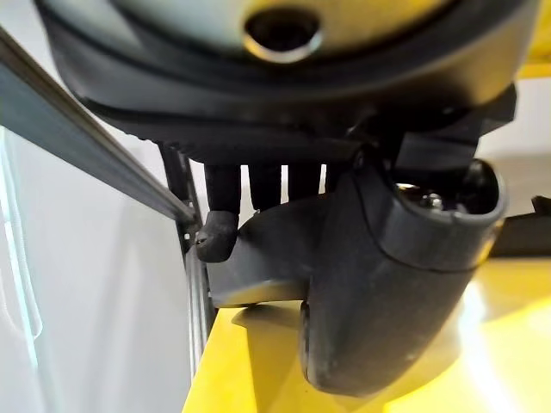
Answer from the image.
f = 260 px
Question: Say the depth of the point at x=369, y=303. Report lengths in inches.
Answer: 2.5 inches from the camera.

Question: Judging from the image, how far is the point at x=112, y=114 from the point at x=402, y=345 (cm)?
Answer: Just about 8.8 centimeters.

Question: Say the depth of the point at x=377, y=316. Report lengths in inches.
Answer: Somewhere near 2.5 inches.

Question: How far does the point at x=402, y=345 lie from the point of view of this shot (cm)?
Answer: About 6.7 centimeters from the camera.

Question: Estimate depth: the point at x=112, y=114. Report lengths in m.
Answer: Its depth is about 0.058 meters.

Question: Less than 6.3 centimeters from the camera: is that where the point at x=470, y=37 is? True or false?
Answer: true

